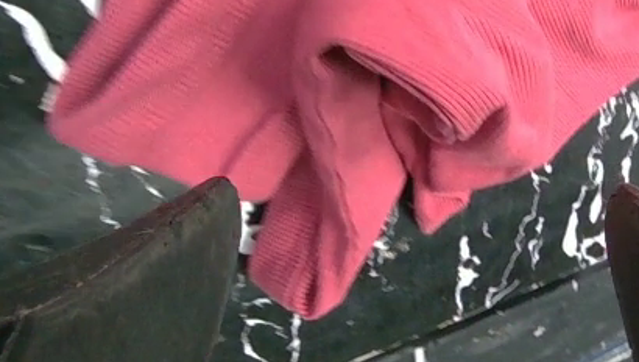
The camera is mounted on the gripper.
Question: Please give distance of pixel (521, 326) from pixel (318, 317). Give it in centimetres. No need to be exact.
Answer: 12 centimetres

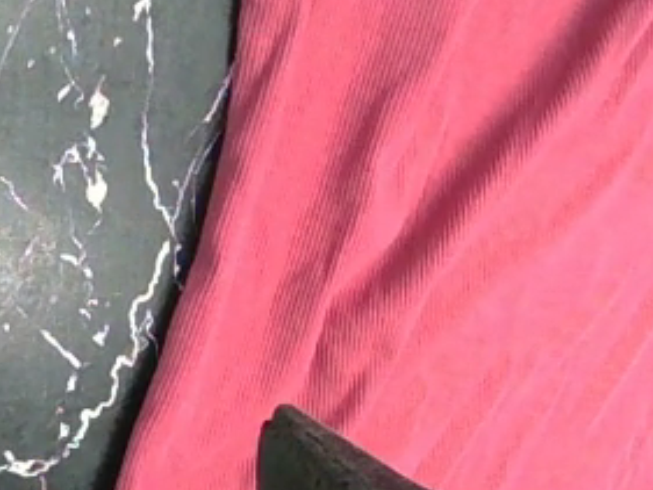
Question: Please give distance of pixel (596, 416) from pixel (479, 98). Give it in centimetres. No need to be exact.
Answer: 16 centimetres

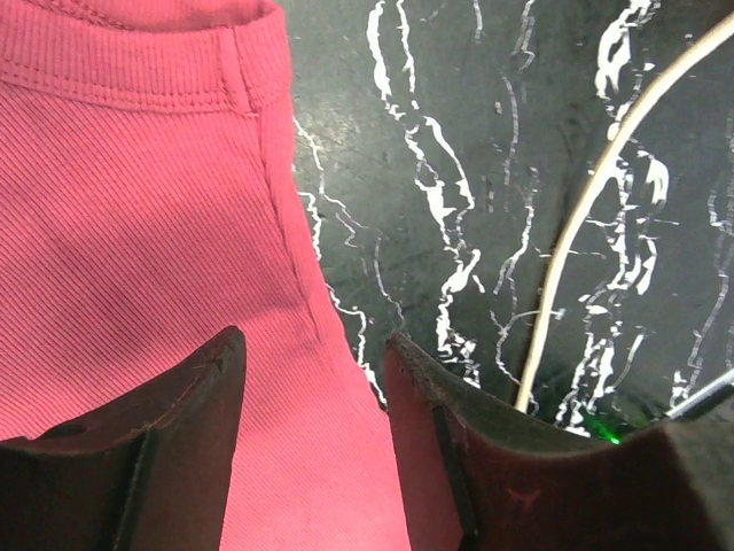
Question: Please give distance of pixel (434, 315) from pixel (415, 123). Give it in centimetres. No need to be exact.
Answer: 8 centimetres

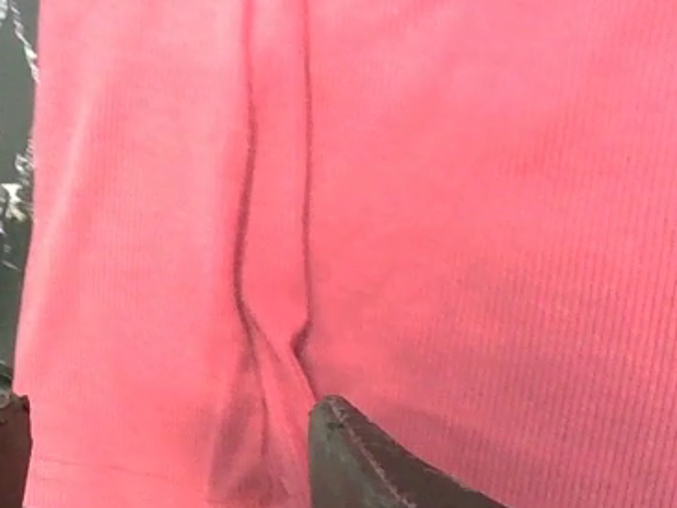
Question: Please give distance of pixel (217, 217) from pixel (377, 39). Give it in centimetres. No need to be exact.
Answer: 6 centimetres

